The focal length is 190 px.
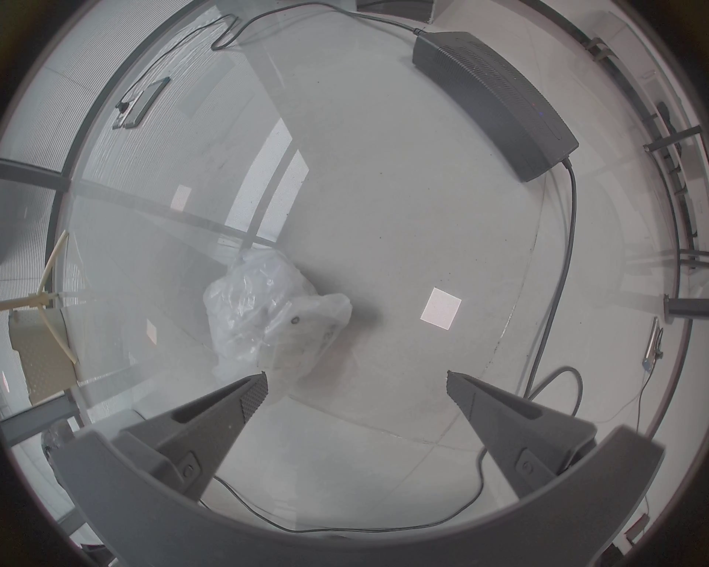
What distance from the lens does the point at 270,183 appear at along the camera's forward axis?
16.6cm

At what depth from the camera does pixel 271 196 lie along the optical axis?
16.7 centimetres

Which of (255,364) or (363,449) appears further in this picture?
(363,449)

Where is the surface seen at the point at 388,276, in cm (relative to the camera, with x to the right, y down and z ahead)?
(2.9, -0.6, 16.4)

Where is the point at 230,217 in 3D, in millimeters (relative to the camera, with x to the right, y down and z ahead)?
(-128, -67, 170)

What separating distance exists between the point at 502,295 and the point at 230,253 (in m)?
0.273

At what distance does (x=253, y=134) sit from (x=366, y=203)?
0.156 meters

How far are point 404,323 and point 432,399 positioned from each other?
0.289 feet

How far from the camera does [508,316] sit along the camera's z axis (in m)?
0.159

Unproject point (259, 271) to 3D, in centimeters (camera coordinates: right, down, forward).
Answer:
(-6.1, -0.7, 11.4)

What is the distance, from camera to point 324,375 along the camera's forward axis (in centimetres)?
17.1

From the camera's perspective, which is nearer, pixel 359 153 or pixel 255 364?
pixel 255 364

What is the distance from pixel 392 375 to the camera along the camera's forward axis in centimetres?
16.8

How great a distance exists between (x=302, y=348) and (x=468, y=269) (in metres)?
0.154

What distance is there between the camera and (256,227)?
169 mm

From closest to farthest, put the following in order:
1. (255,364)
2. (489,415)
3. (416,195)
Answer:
(489,415)
(255,364)
(416,195)

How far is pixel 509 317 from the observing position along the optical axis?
15.9 centimetres

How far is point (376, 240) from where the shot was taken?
163 millimetres

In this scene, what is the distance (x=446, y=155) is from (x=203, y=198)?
0.264 m

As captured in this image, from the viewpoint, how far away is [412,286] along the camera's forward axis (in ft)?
0.536

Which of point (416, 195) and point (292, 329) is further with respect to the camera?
point (416, 195)

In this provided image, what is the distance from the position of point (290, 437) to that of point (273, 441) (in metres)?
0.027

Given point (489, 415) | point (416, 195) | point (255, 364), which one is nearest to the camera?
point (489, 415)
